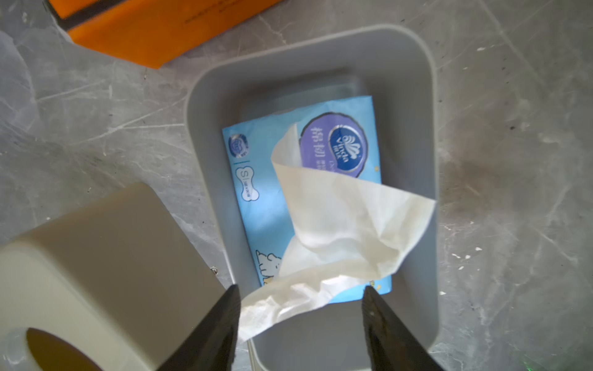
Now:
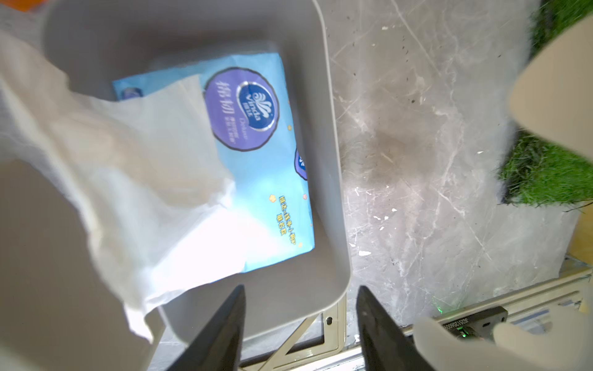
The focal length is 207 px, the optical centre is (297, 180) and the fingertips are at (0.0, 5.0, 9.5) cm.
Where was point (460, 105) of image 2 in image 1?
[579, 131]
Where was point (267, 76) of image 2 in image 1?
[358, 119]
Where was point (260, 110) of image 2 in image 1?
[349, 152]
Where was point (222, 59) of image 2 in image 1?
[317, 105]
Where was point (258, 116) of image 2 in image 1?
[346, 157]
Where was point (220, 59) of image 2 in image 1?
[316, 106]
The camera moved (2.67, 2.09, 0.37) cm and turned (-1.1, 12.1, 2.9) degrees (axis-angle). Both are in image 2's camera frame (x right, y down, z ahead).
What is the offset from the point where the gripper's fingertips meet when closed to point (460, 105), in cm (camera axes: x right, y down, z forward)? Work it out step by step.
In image 1: (579, 131)
Lens distortion: small, but non-square pixels can throw off triangulation
Depth by eye ≈ 23.2 cm
Right of the camera ≈ 18.3 cm
Down from the camera ≈ -7.9 cm
Offset = (right, down, depth) - fingertips = (18.3, -7.9, 23.2) - (0.0, 5.0, 9.5) = (18.3, -12.9, 13.7) cm
Between the fingers? no
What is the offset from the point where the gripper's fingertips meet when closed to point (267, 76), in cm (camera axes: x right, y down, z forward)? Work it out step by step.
In image 1: (358, 119)
Lens distortion: small
Without the rotation = (358, 119) rotated by (1.1, -12.1, -2.9) degrees = (310, 115)
Parallax in x = 310 - 267 = 43 px
Pixels from centre = 310 - 297 = 13 px
Depth = (focal length × move right - pixels from centre × move ahead) / parallax = (207 × 2.67 - 13 × 0.37) / 43 = (552.69 - 4.81) / 43 = 547.88 / 43 = 12.7 cm
Right of the camera ≈ -1.9 cm
Down from the camera ≈ -6.0 cm
Offset = (right, down, depth) - fingertips = (-1.9, -6.0, 12.7) - (0.0, 5.0, 9.5) = (-1.9, -11.0, 3.2) cm
Between the fingers? no
